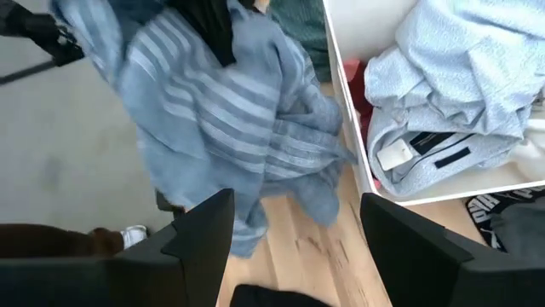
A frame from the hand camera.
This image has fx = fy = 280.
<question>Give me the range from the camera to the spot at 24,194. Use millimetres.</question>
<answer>approximately 1464 millimetres</answer>
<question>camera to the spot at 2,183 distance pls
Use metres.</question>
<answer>approximately 1.517 metres</answer>
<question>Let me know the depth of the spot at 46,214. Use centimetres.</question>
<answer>approximately 139.9 centimetres</answer>
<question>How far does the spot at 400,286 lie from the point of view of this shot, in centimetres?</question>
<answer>approximately 8.0 centimetres</answer>
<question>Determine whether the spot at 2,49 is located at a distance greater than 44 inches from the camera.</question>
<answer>yes</answer>
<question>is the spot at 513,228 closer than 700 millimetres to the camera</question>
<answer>yes</answer>
